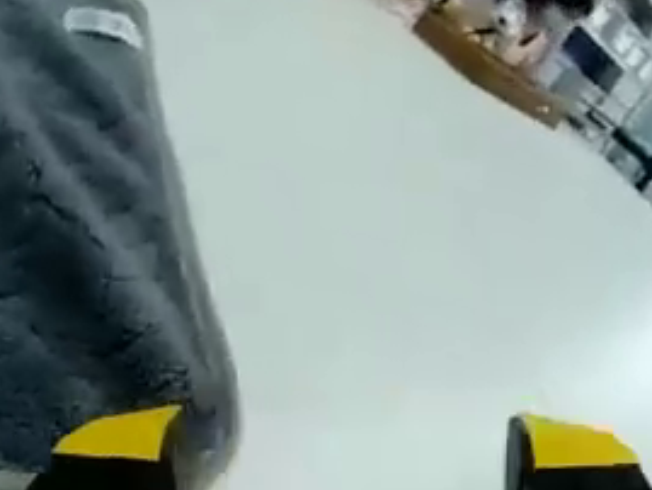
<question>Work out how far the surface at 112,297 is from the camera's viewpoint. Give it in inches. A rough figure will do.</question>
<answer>~5 inches</answer>
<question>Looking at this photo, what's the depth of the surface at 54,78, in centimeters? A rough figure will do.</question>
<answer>~19 centimeters</answer>
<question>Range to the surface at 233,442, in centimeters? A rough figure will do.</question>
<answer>~13 centimeters</answer>
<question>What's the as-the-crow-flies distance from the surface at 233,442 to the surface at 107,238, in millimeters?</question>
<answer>~69 millimeters</answer>
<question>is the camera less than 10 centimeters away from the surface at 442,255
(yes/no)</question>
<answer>no</answer>
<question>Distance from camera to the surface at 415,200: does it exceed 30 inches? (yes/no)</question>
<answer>no</answer>
